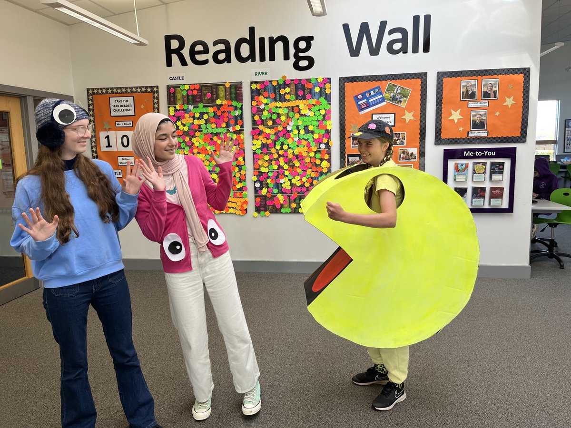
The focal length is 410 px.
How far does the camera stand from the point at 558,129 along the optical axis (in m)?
9.83

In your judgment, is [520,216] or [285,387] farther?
[520,216]

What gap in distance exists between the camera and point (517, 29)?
3.93 m

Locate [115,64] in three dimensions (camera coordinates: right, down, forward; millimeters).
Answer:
(-1943, -1714, 4648)

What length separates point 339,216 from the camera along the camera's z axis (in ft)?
5.55

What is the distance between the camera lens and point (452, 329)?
10.3 feet

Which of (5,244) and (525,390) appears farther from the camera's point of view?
(5,244)

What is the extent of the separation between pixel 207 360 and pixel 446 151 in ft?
10.7

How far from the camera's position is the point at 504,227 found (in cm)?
427

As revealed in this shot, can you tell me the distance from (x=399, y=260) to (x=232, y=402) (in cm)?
125

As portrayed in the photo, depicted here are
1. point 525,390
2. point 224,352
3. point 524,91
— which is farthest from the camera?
point 524,91

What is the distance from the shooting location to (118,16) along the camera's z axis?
4.55 meters

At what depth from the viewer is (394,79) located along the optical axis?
4.17m

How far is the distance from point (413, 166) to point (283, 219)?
1520mm

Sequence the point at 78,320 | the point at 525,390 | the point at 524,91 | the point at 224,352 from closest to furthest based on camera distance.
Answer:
the point at 78,320, the point at 525,390, the point at 224,352, the point at 524,91

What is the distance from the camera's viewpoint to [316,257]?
15.2ft

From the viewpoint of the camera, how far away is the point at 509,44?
3.97m

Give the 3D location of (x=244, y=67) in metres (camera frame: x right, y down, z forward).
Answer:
(-0.45, -1.59, 4.41)

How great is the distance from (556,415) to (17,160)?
4.92 meters

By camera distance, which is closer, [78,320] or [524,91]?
[78,320]

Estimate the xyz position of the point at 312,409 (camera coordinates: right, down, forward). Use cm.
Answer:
(15, 106, 221)

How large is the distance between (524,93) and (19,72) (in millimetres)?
5001

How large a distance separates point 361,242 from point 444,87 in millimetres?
2885
